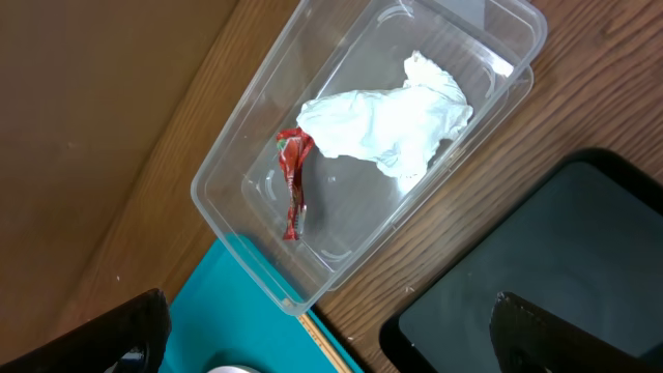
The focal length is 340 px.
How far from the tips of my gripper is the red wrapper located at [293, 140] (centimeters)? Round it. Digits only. 32
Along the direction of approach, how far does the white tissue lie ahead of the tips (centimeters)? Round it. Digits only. 26
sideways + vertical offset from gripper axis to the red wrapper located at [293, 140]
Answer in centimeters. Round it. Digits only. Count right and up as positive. -4, -5
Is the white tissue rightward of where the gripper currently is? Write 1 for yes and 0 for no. 1
